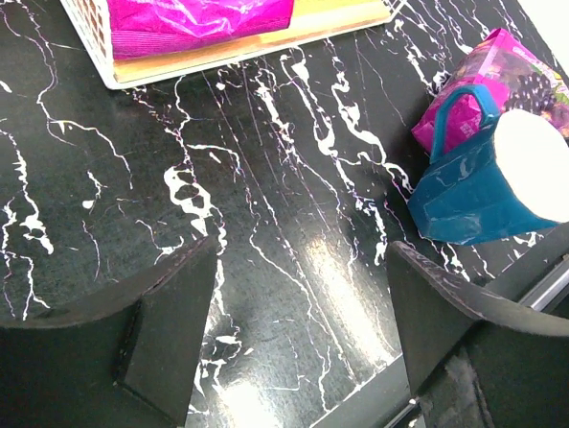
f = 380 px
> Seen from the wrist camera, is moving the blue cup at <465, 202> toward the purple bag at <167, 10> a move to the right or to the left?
Left
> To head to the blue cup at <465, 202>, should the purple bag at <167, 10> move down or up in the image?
Down
